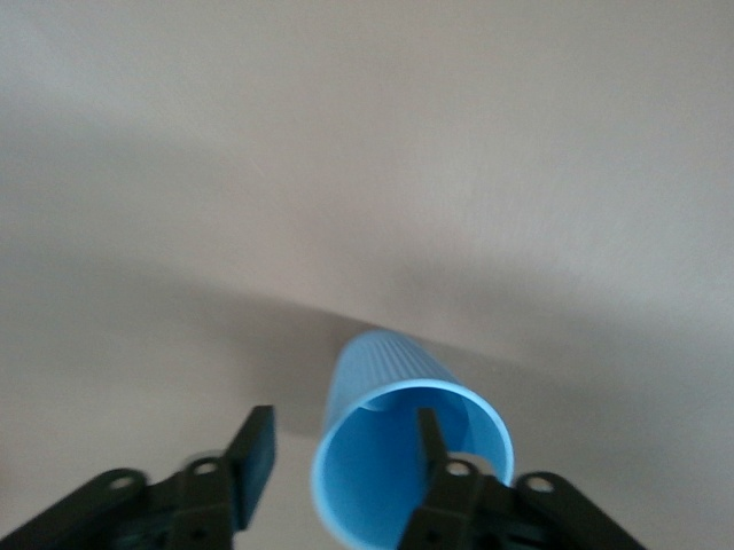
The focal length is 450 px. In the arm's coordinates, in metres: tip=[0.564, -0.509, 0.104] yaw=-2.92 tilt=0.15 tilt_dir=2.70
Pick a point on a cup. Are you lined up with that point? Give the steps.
Cup: pixel (390, 379)
Spot straight below the gripper: (337, 396)
Error right in the picture ≈ 0.019 m
Error up in the picture ≈ 0.020 m
Picture right, in the arm's axes = (cos(yaw), sin(yaw)) = (cos(-2.92), sin(-2.92)) = (-0.976, -0.220)
Picture up, in the arm's axes = (-sin(yaw), cos(yaw)) = (0.220, -0.976)
Move = error right * picture right + error up * picture up = 0.019 * (-0.976, -0.220) + 0.020 * (0.220, -0.976) = (-0.014, -0.024) m
New position = tip + move = (0.564, -0.509) + (-0.014, -0.024) = (0.550, -0.533) m
Length of the move = sqrt((-0.014)^2 + (-0.024)^2) = 0.028 m
Lined up (within 0.02 m)? 0.028 >= 0.02, so no
